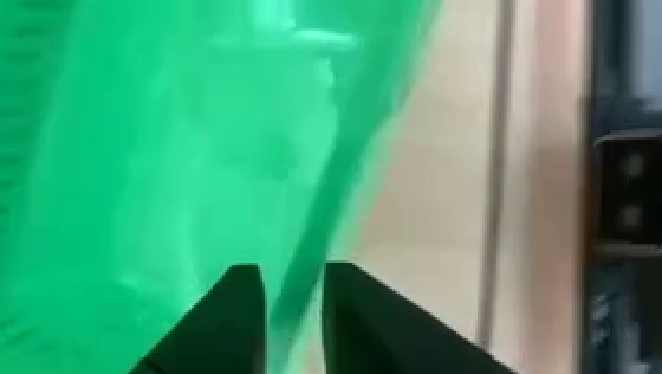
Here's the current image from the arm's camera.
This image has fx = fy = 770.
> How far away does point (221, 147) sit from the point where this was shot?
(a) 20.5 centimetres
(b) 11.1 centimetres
(a) 20.5 centimetres
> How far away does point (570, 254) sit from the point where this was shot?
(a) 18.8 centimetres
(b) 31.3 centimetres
(b) 31.3 centimetres
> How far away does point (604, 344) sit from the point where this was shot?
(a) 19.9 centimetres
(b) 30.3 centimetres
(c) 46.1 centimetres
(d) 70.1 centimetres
(b) 30.3 centimetres
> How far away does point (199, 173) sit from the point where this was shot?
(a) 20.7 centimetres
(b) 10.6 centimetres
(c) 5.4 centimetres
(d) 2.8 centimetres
(a) 20.7 centimetres
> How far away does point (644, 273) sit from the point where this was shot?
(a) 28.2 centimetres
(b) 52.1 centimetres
(a) 28.2 centimetres
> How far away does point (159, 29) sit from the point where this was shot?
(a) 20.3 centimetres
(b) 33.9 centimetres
(a) 20.3 centimetres
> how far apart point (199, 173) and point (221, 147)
0.9 centimetres
